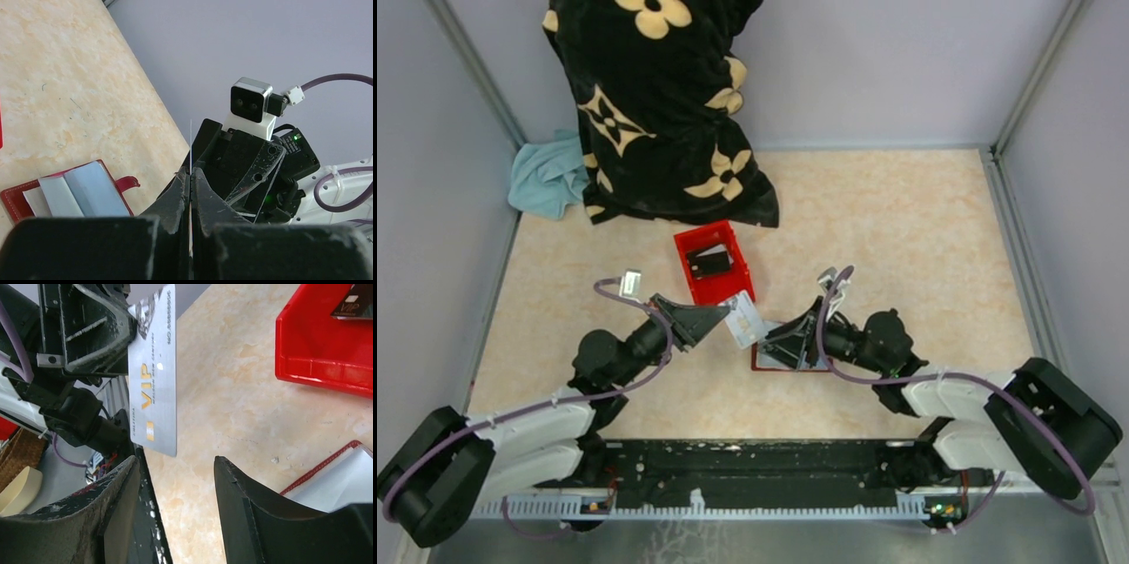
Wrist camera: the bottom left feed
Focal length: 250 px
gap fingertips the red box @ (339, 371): 0.182 meters
